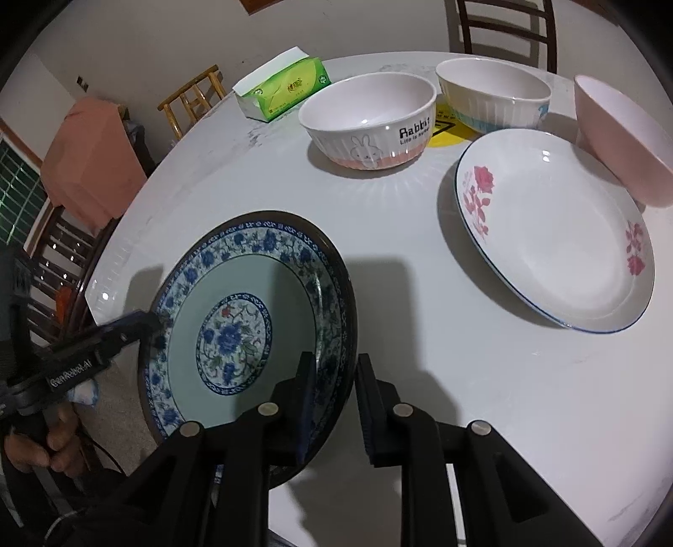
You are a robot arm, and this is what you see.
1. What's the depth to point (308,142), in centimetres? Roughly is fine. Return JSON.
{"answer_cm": 26}
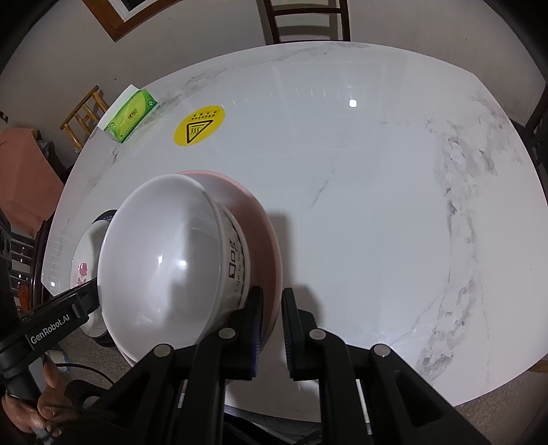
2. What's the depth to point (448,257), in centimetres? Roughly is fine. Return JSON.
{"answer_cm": 16}
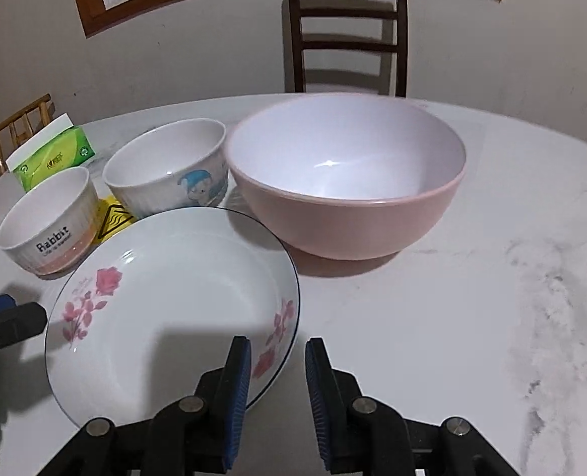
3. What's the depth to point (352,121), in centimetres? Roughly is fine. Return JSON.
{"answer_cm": 24}
